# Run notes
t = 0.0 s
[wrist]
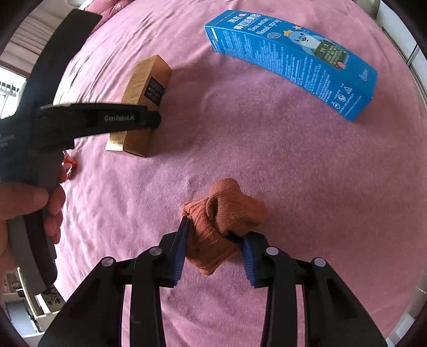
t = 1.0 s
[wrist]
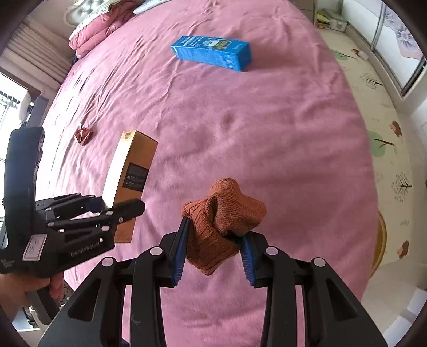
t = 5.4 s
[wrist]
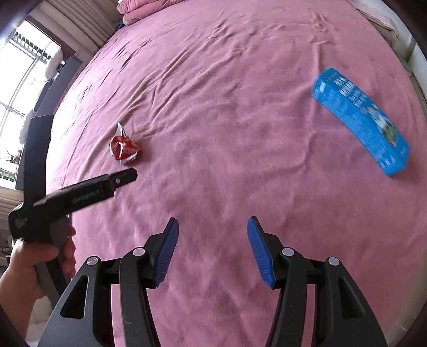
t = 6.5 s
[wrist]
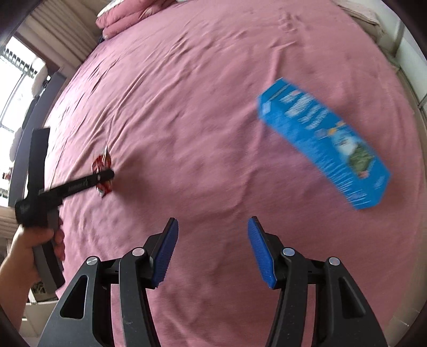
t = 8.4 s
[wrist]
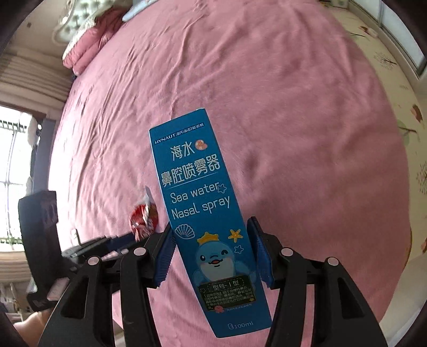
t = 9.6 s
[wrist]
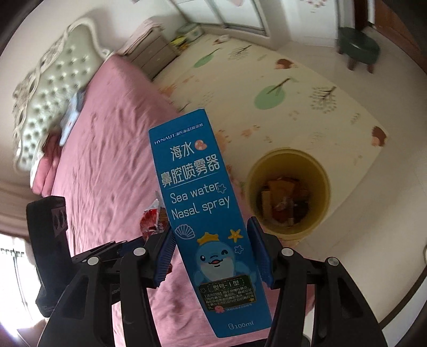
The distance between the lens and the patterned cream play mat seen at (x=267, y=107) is 835 millimetres.
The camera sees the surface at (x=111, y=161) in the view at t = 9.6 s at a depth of 482 millimetres.
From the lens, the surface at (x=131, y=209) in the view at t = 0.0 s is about 172 millimetres away.
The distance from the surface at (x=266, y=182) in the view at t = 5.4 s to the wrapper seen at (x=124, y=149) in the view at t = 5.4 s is 251 millimetres.
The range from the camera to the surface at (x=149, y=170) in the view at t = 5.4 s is 264 millimetres.
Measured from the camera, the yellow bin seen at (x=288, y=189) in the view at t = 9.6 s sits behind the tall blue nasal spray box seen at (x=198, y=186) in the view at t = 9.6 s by 569 millimetres.
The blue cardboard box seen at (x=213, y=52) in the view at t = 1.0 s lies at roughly 235 millimetres from the camera.
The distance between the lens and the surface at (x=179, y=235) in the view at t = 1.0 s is 95 millimetres.
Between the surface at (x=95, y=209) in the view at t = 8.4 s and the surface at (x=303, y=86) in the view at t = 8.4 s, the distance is 537 millimetres.
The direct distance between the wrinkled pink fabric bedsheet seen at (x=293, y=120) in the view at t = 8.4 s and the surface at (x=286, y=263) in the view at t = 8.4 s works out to 175 millimetres.
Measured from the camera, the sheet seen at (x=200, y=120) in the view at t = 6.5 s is 235 millimetres away.
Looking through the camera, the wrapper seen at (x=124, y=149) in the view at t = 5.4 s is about 272 millimetres away.
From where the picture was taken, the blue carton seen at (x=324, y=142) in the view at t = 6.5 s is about 133 millimetres away.
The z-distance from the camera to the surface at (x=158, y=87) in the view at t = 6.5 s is 290 millimetres.
